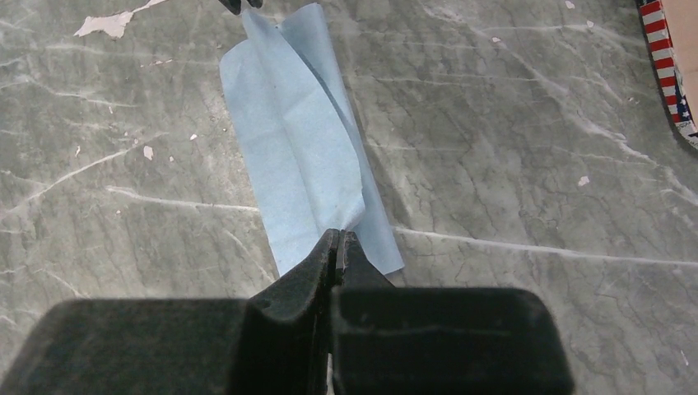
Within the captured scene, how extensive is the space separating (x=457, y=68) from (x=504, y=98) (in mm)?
27

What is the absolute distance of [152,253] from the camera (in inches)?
7.75

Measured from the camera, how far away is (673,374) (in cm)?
15.5

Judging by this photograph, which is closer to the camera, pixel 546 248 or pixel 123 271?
pixel 546 248

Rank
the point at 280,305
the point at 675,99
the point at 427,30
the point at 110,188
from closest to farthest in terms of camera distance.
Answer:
the point at 280,305 < the point at 675,99 < the point at 427,30 < the point at 110,188

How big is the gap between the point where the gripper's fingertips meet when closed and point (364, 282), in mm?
61

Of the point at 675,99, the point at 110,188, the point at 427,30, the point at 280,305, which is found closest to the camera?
the point at 280,305

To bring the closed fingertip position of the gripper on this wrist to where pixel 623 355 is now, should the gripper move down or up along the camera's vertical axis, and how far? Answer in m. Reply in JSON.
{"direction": "down", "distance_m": 0.053}

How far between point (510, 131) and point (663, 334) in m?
0.112

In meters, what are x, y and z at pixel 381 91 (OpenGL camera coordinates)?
(0.013, 0.053, -0.182)

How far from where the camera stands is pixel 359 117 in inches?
7.20

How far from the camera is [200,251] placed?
0.632ft

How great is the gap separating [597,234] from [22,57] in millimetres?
337

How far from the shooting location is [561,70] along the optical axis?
16.8 centimetres

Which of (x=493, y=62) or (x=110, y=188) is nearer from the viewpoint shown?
(x=493, y=62)

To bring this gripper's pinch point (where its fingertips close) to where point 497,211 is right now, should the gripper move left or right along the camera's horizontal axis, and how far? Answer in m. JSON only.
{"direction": "right", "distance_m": 0.073}

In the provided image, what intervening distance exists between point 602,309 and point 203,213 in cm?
20.2

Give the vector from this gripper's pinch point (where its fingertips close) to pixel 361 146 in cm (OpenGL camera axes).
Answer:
(0.9, 4.3, -2.9)

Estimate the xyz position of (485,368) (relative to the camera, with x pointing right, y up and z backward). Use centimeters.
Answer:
(1.1, -1.4, -3.0)

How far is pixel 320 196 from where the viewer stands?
6.79 inches

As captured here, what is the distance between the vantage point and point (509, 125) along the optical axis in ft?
0.560

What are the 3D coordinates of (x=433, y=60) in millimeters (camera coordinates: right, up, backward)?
(39, 68, -178)

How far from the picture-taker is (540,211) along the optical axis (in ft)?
0.547

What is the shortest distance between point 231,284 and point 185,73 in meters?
0.120

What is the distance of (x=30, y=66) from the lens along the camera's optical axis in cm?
21.6
